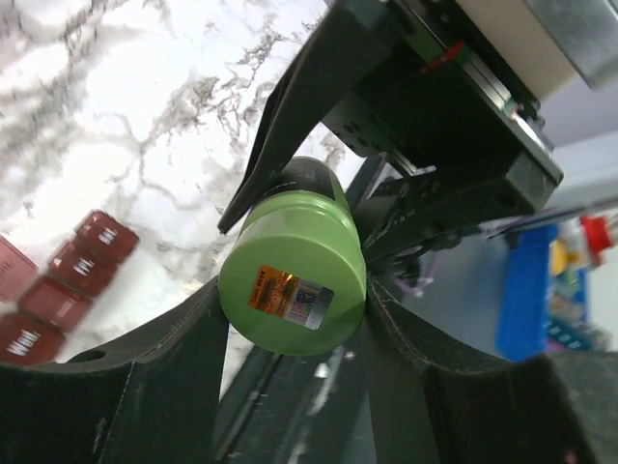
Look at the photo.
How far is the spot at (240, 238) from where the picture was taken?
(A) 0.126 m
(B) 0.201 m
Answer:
A
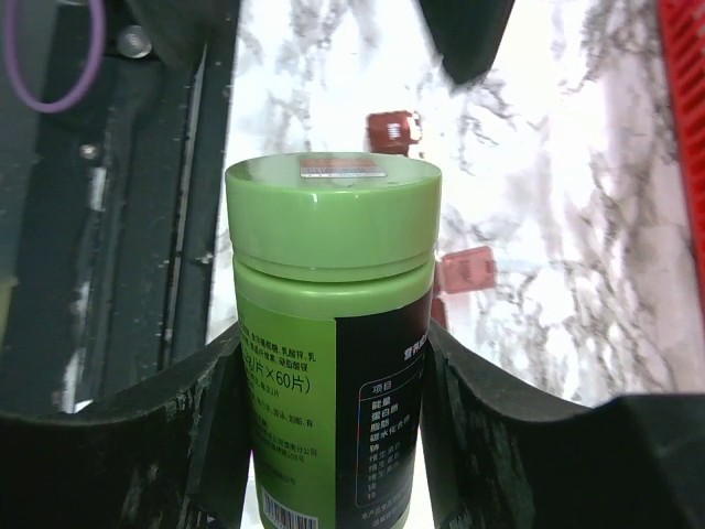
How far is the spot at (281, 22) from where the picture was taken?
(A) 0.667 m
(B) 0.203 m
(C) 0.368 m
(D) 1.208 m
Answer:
C
